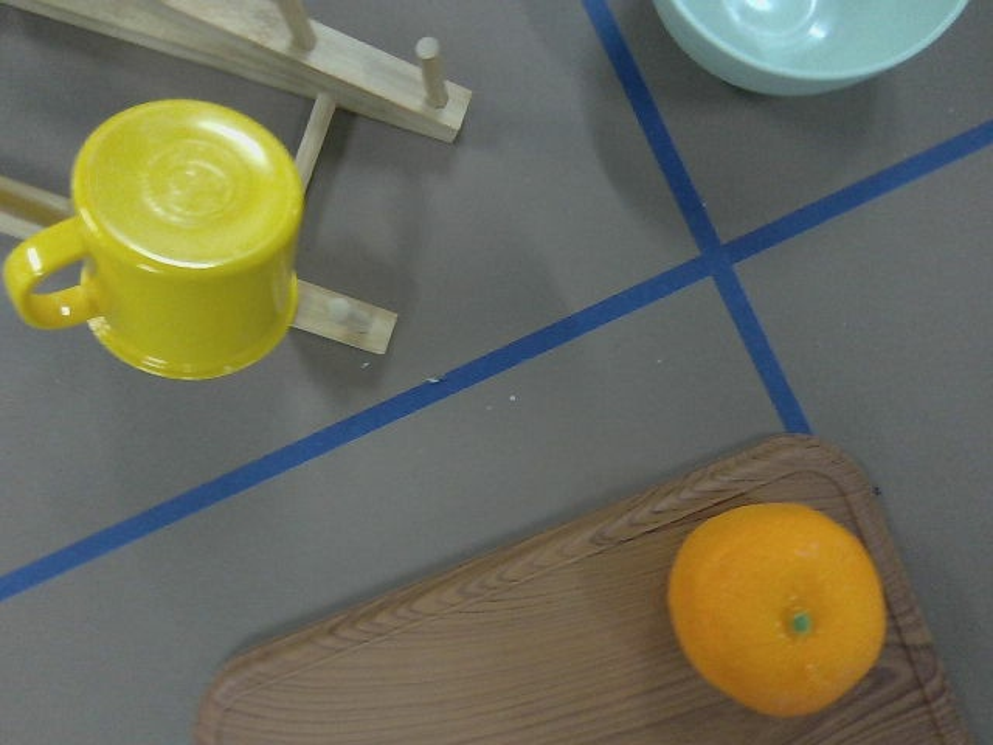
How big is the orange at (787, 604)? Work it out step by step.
Actual size ≈ 7.4 cm
Opposite edges: (681, 647), (874, 570)
Apparent size = √((874 − 681)² + (647 − 570)²) = 208 px
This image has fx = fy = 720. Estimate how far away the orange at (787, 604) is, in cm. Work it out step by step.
Distance = focal length × actual size ÷ apparent size = 720 × 7.4 ÷ 208 = 25.6 cm
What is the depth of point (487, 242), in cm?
32.4
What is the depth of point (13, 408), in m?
0.322
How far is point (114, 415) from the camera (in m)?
0.322
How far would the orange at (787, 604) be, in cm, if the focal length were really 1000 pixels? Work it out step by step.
Distance = focal length × actual size ÷ apparent size = 1000 × 7.4 ÷ 208 = 35.6 cm
